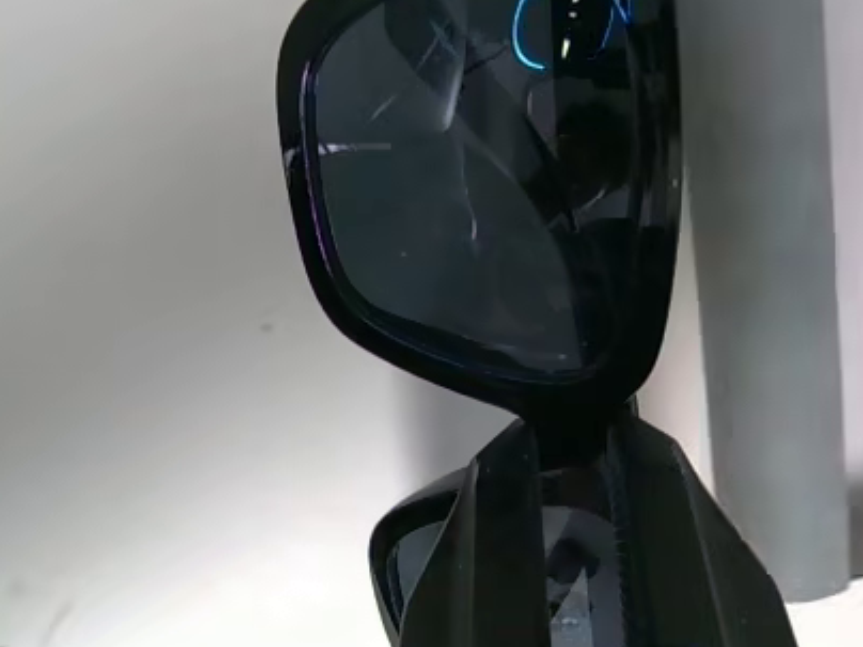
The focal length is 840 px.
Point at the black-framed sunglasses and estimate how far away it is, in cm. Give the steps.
Pixel: (485, 167)
Edge pixels: (283, 158), (680, 158)
Span in pixels = 680 - 283 = 397 px
Real span ≈ 5.7 cm
Distance = focal length × real span / span in pixels = 840 × 5.7 / 397 = 12.1 cm
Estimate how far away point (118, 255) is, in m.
0.163
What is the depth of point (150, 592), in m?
0.178
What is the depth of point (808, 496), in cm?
18.7
